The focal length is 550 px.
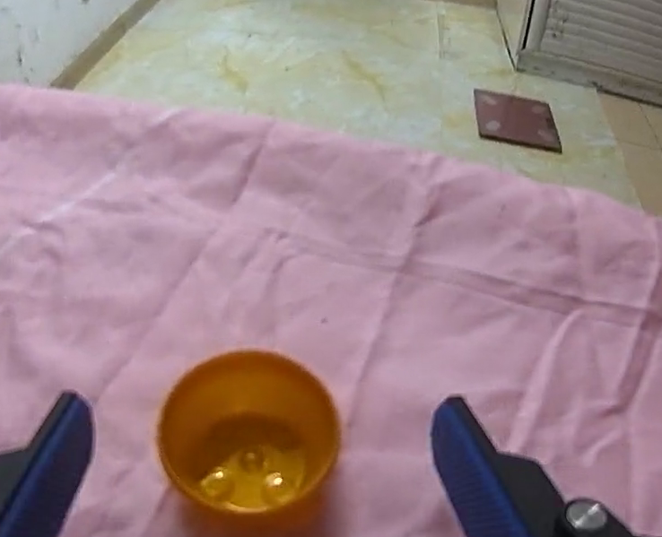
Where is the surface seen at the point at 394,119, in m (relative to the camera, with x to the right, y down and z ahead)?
(0.186, -0.423, 1.535)

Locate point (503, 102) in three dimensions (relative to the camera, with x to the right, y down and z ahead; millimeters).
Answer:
(554, -517, 1633)

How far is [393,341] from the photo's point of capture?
0.516 ft

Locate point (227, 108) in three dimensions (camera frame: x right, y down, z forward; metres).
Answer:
(-0.294, -0.469, 1.540)

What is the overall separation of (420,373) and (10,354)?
12.1 centimetres

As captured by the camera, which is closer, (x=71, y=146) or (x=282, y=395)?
(x=282, y=395)

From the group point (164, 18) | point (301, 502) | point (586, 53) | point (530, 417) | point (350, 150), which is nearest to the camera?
point (301, 502)

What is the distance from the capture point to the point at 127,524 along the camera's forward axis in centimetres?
11.8

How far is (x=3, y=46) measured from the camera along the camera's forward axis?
4.002 feet

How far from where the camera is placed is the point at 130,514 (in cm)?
12.0

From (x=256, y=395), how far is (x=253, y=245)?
0.061 metres

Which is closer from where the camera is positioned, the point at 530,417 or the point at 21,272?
the point at 530,417

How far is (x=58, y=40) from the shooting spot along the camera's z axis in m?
1.481

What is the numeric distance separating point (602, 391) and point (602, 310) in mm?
28

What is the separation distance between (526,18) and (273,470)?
1900 millimetres

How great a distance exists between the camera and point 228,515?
0.350 feet

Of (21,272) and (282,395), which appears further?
(21,272)

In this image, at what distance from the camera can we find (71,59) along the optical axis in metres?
1.583

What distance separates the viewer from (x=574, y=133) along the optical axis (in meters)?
1.566

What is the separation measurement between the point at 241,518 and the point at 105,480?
0.041 m

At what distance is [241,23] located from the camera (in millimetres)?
1928

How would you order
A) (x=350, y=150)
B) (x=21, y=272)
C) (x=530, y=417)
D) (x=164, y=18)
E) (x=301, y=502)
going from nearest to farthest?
(x=301, y=502) < (x=530, y=417) < (x=21, y=272) < (x=350, y=150) < (x=164, y=18)

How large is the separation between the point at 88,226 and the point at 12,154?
6.6cm
